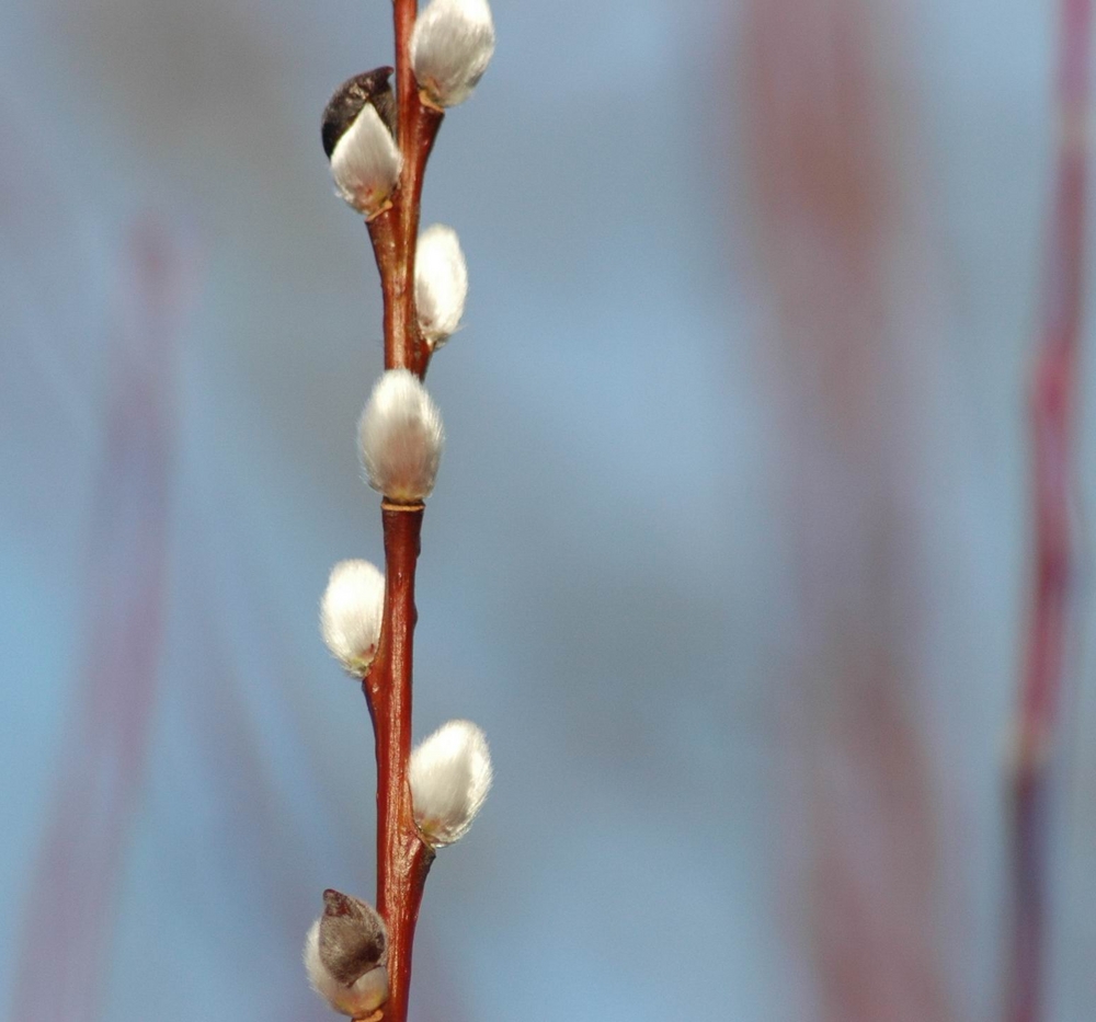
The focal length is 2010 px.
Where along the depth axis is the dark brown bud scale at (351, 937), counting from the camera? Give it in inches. about 6.7 inches
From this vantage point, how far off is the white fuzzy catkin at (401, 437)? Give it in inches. about 7.1 inches
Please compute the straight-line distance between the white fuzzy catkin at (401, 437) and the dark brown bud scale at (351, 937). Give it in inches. about 1.7 inches
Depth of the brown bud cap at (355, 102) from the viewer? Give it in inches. about 7.4 inches
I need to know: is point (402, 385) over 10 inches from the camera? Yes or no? no
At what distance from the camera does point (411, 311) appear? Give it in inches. about 7.2 inches
